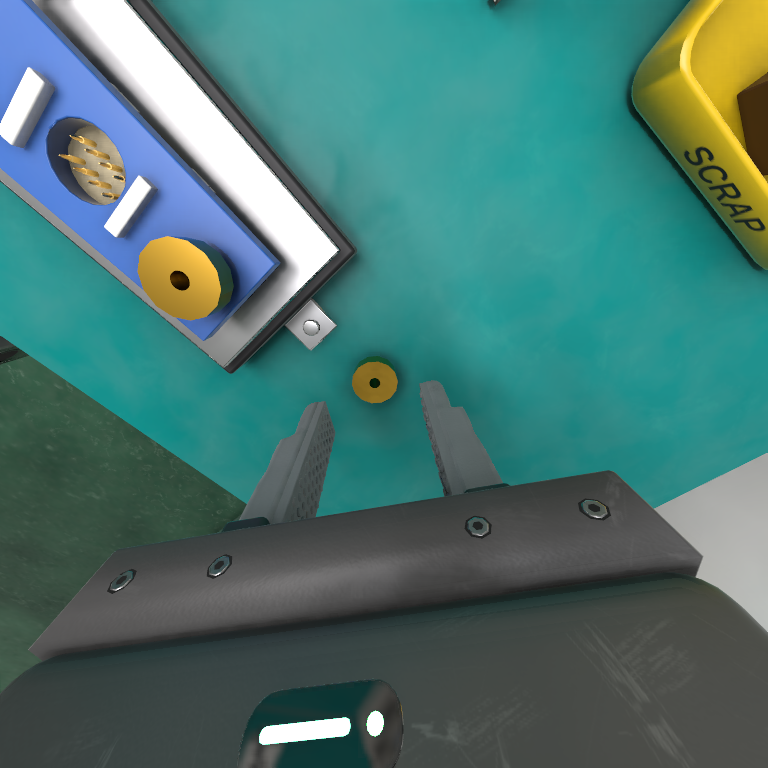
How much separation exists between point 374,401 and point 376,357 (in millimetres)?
28

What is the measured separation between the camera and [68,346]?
186 millimetres

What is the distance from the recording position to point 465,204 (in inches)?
6.18

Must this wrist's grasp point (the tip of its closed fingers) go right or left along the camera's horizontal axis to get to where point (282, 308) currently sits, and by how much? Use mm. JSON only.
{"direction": "left", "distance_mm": 47}

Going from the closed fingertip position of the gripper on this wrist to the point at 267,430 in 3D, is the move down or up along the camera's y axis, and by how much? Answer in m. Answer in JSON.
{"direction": "down", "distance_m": 0.021}

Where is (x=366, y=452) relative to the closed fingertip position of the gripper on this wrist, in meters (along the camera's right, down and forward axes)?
(-0.009, 0.039, 0.071)

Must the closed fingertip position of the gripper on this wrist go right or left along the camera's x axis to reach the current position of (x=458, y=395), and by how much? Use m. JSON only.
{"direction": "right", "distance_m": 0.055}

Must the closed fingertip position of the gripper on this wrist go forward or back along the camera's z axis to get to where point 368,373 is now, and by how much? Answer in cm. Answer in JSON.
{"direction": "forward", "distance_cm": 2.7}

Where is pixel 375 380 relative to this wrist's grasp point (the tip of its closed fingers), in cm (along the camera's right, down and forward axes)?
(-0.1, -1.5, 4.1)

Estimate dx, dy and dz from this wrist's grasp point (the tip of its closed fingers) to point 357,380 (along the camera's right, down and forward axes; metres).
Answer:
(-0.012, -0.015, 0.029)

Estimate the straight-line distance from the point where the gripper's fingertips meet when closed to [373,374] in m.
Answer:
0.033

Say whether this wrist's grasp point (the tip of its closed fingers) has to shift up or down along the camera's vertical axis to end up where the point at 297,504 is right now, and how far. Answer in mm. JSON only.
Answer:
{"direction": "down", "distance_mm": 25}

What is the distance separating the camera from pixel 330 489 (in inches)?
9.36

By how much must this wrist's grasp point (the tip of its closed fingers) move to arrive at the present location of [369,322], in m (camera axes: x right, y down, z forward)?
(-0.005, -0.050, 0.030)

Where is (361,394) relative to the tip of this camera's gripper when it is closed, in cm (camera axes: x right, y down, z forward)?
(-1.0, -0.6, 3.3)

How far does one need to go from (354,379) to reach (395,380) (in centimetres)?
2.5

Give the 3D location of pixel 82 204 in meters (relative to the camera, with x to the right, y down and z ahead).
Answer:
(-0.110, -0.065, 0.108)

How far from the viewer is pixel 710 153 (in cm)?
13.2

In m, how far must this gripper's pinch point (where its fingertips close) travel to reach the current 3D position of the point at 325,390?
0.061
